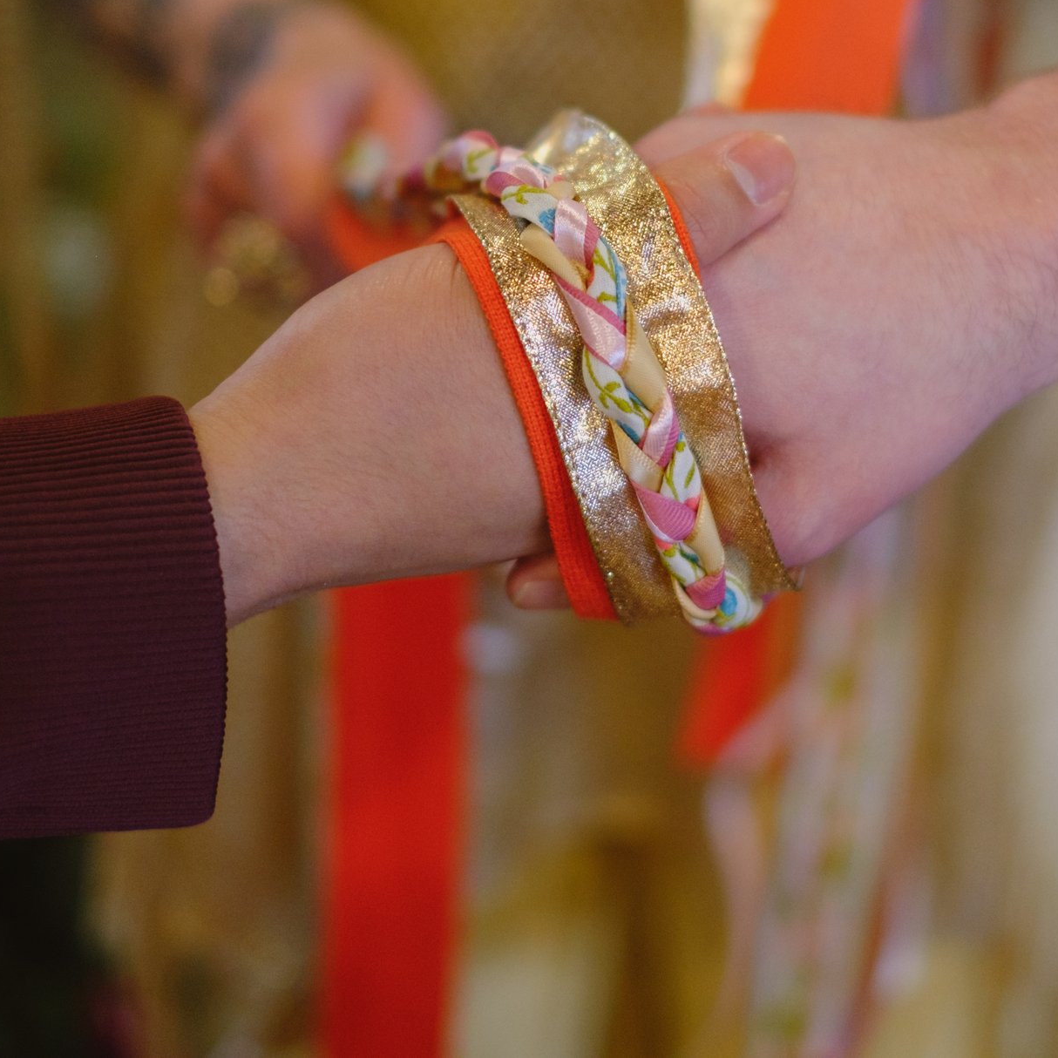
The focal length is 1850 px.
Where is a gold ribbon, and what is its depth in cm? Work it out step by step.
Pixel: (672, 342)
Opposite edges: (554, 120), (672, 612)
Size in pixels = √((672 − 554)² + (612 − 120)²) = 506 px
True size ≈ 9.8 cm
Distance = focal length × true size / size in pixels = 1850 × 9.8 / 506 = 35.8 cm
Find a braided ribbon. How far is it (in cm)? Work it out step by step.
Pixel: (606, 366)
Opposite edges: (480, 131), (742, 623)
Size in pixels = √((742 − 480)² + (623 − 131)²) = 557 px
True size ≈ 10.7 cm
Distance = focal length × true size / size in pixels = 1850 × 10.7 / 557 = 35.5 cm
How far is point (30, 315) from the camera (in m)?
0.72
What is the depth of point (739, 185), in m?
0.37
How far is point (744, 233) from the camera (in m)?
0.37
